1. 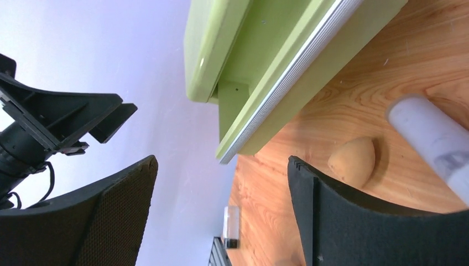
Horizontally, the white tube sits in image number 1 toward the right.
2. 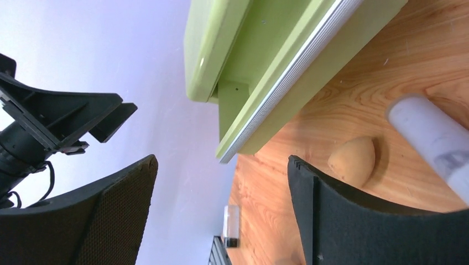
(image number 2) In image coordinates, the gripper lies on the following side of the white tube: left.
